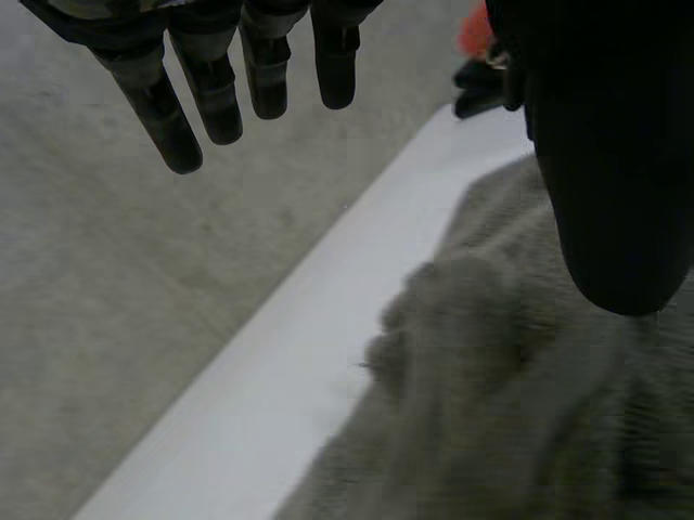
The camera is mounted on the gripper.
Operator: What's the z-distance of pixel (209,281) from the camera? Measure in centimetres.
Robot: Approx. 66.6 cm.
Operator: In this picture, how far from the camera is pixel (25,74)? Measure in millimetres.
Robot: Approx. 569 mm.
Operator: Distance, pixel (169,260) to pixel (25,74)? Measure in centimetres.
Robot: Approx. 31.0 cm.
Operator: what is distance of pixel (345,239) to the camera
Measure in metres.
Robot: Approx. 0.639 m.
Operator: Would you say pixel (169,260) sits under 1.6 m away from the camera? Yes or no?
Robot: Yes.
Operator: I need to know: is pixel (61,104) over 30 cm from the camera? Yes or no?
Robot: Yes.
